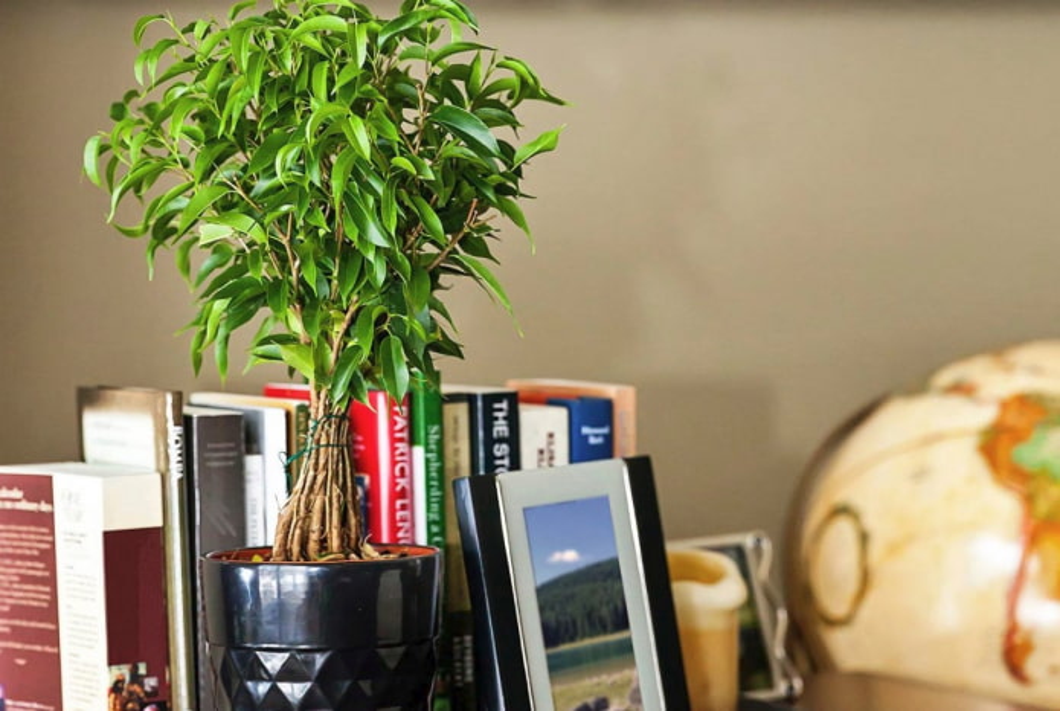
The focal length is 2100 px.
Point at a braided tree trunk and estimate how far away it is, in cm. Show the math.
Position in the image: (324, 495)
Endpoints: (316, 560), (327, 394)
Size in pixels = sqrt((327 - 316)**2 + (560 - 394)**2) = 166 px
Physical size ~ 10.4 cm
Depth = focal length * physical size / size in pixels = 2100 * 10.4 / 166 = 131.6 cm
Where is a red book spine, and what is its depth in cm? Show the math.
Position in the image: (385, 466)
Endpoints: (375, 391), (394, 542)
Size in pixels = sqrt((394 - 375)**2 + (542 - 391)**2) = 152 px
Physical size ~ 10.4 cm
Depth = focal length * physical size / size in pixels = 2100 * 10.4 / 152 = 143.7 cm
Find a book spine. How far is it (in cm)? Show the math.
Position in the image: (427, 464)
Endpoints: (421, 379), (430, 545)
Size in pixels = sqrt((430 - 421)**2 + (545 - 379)**2) = 166 px
Physical size ~ 11.4 cm
Depth = focal length * physical size / size in pixels = 2100 * 11.4 / 166 = 144.2 cm
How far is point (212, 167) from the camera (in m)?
1.30
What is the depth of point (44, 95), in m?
1.51
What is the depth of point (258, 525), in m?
1.40
